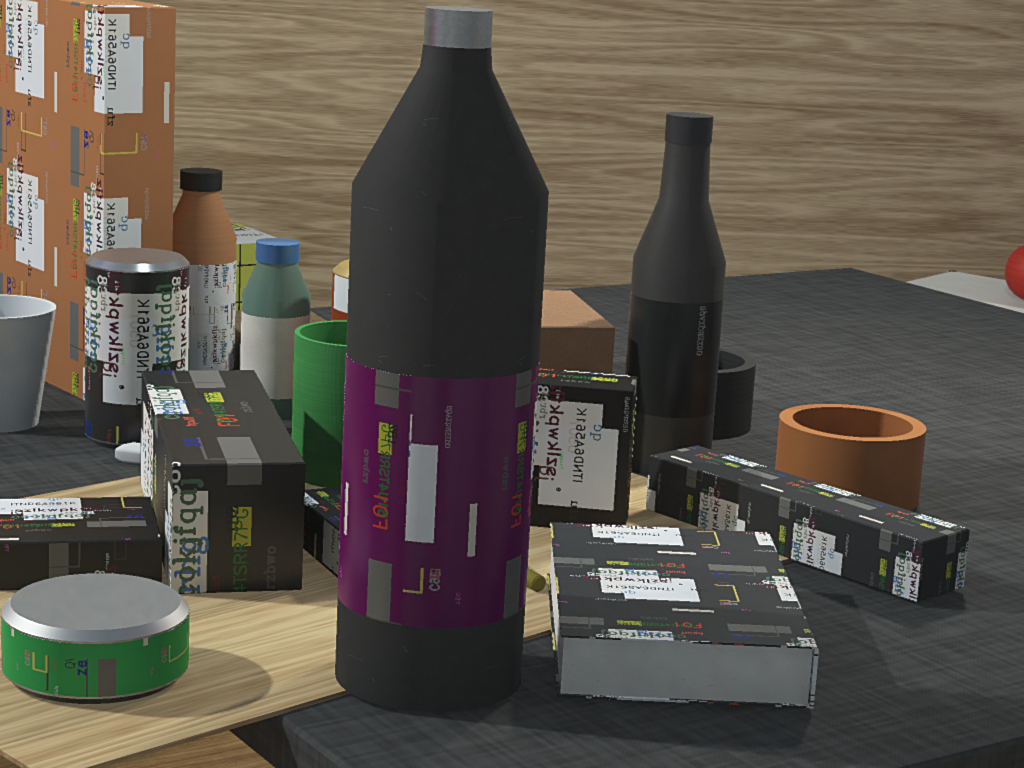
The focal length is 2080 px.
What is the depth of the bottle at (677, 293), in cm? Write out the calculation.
Real size ~ 5.9 cm
Opposite edges: (631, 290), (723, 297)
Size in the image = sqrt((723 - 631)**2 + (297 - 290)**2) = 92 px
Depth = focal length * real size / size in the image = 2080 * 5.9 / 92 = 133.4 cm
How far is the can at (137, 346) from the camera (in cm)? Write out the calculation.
Real size ~ 12.5 cm
Opposite edges: (137, 248), (137, 442)
Size in the image = 442 - 248 = 194 px
Depth = focal length * real size / size in the image = 2080 * 12.5 / 194 = 134.0 cm
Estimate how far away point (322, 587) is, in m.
1.097
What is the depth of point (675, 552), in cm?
108.8
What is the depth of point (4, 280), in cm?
154.1
